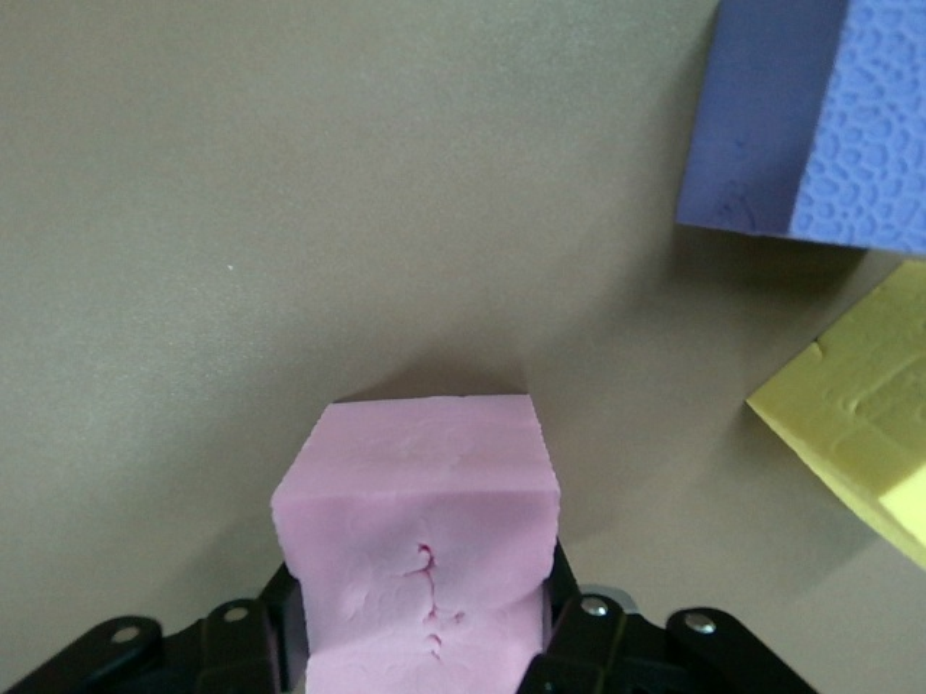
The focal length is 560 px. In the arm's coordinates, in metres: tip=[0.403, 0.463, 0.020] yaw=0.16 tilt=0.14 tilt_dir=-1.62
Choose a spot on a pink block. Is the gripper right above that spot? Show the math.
Pink block: at (415, 506)
Going straight down, the gripper lands at: (429, 552)
Error right in the image ≈ 0.001 m
Error up in the image ≈ 0.036 m
Image right, in the arm's axes = (cos(yaw), sin(yaw)) = (cos(0.16), sin(0.16)) = (0.987, 0.159)
Image up, in the arm's axes = (-sin(yaw), cos(yaw)) = (-0.159, 0.987)
Move = error right · image right + error up · image up = 0.001 · (0.987, 0.159) + 0.036 · (-0.159, 0.987) = (-0.005, 0.036) m
New position = tip + move = (0.403, 0.463) + (-0.005, 0.036) = (0.398, 0.499) m
Length of the move = √((-0.005)² + 0.036²) = 0.036 m
Lined up (within 0.02 m)? 0.036 ≥ 0.02, so no
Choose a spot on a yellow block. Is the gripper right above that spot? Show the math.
Yellow block: at (847, 404)
Going straight down, the gripper lands at: (429, 552)
Error right in the image ≈ 0.111 m
Error up in the image ≈ 0.048 m
Image right, in the arm's axes = (cos(yaw), sin(yaw)) = (cos(0.16), sin(0.16)) = (0.987, 0.159)
Image up, in the arm's axes = (-sin(yaw), cos(yaw)) = (-0.159, 0.987)
Move = error right · image right + error up · image up = 0.111 · (0.987, 0.159) + 0.048 · (-0.159, 0.987) = (0.102, 0.065) m
New position = tip + move = (0.403, 0.463) + (0.102, 0.065) = (0.505, 0.528) m
Length of the move = √(0.102² + 0.065²) = 0.121 m
Lined up (within 0.02 m)? 0.121 ≥ 0.02, so no
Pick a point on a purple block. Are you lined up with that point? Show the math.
Purple block: at (808, 143)
Going straight down, the gripper lands at: (429, 552)
Error right in the image ≈ 0.075 m
Error up in the image ≈ 0.109 m
Image right, in the arm's axes = (cos(yaw), sin(yaw)) = (cos(0.16), sin(0.16)) = (0.987, 0.159)
Image up, in the arm's axes = (-sin(yaw), cos(yaw)) = (-0.159, 0.987)
Move = error right · image right + error up · image up = 0.075 · (0.987, 0.159) + 0.109 · (-0.159, 0.987) = (0.057, 0.120) m
New position = tip + move = (0.403, 0.463) + (0.057, 0.120) = (0.460, 0.583) m
Length of the move = √(0.057² + 0.120²) = 0.133 m
Lined up (within 0.02 m)? 0.133 ≥ 0.02, so no
